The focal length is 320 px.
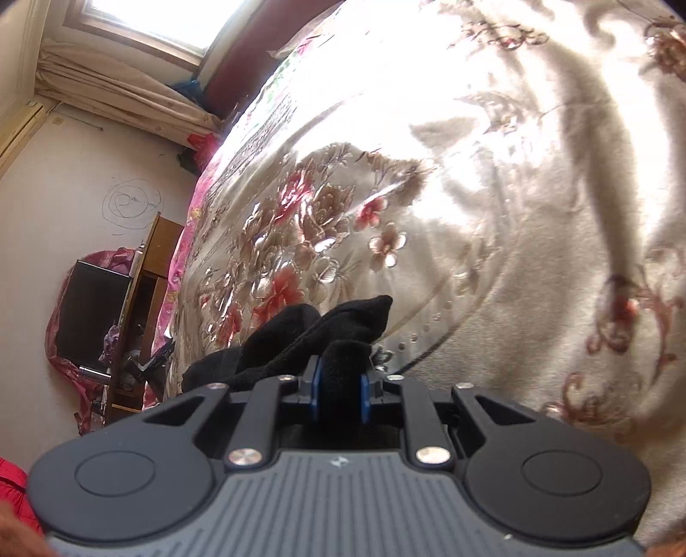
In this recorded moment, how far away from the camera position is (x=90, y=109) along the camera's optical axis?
5.595 ft

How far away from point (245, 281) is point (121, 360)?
52.01 inches

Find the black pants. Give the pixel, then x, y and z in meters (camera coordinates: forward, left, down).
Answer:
(343, 317), at (0.156, -0.003, 0.015)

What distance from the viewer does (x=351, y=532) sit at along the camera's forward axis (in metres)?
0.038

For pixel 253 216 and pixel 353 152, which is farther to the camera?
pixel 253 216

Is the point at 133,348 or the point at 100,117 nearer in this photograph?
the point at 133,348

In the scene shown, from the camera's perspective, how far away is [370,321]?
0.159 metres

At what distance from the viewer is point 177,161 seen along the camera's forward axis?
232.9 centimetres

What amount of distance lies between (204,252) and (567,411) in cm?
73.6

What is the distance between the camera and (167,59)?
1684 millimetres

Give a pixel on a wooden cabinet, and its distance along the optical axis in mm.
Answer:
(142, 300), 1490 mm

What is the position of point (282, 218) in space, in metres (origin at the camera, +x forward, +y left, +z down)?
(0.421, 0.075, -0.093)

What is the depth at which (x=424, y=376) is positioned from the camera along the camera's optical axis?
18.4 cm

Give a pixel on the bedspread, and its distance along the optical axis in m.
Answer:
[515,214], 0.162 m

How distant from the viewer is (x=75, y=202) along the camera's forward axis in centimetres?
165.1

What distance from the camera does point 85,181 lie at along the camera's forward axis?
1732 mm

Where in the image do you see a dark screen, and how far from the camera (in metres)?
(90, 309), 1.473 metres

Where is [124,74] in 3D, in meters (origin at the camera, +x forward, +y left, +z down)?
(1.606, 1.620, -1.624)

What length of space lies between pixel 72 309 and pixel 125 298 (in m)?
0.368

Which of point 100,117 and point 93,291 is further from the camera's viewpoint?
point 100,117

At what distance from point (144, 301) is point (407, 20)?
168.6cm
